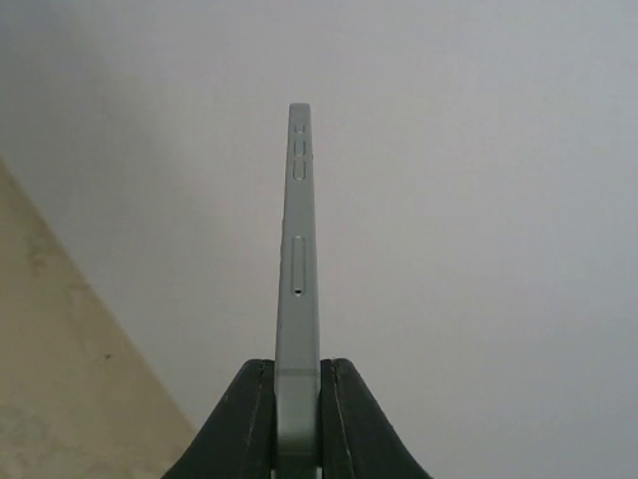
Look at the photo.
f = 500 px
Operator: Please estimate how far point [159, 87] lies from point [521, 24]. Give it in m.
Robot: 0.348 meters
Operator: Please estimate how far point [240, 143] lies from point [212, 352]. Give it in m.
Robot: 0.236 meters
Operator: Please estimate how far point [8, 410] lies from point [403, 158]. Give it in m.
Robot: 0.418 meters
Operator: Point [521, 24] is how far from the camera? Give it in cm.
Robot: 40.1 centimeters
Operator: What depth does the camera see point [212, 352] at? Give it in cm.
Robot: 56.1 centimeters
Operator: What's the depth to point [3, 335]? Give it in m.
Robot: 0.469 meters
